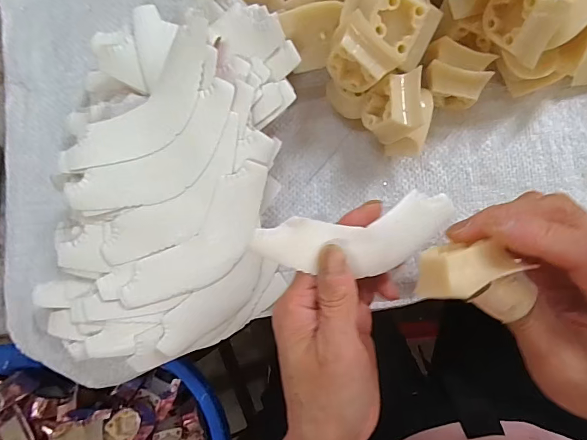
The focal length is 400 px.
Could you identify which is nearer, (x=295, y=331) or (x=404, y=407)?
(x=295, y=331)

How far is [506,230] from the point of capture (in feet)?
0.481

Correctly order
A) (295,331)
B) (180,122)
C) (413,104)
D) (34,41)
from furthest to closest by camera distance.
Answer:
(34,41)
(180,122)
(413,104)
(295,331)

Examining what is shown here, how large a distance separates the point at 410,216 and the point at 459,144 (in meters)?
0.093

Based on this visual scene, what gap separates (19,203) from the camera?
32.8cm

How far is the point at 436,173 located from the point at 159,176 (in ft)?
0.595

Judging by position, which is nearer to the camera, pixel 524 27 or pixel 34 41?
pixel 524 27

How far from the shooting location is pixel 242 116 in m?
0.252

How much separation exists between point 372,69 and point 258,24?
0.075 m

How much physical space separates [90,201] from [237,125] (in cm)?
10.0

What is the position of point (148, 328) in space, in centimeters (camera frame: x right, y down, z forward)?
(-9.2, 7.1, 27.7)

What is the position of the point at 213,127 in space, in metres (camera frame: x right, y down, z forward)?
(-0.045, -0.055, 0.255)

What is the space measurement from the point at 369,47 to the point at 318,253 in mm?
122

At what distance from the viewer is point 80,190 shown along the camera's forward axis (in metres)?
0.266

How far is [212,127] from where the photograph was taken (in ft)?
0.836

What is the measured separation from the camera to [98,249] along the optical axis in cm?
27.1

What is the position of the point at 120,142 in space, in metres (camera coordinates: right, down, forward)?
(-0.103, -0.046, 0.268)

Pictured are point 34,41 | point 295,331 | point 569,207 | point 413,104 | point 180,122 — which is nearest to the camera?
point 569,207

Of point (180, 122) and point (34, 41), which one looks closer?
point (180, 122)

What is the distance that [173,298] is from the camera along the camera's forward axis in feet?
0.894

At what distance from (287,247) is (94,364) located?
0.217 metres

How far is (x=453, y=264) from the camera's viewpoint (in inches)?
5.98

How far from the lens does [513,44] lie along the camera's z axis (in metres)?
0.224
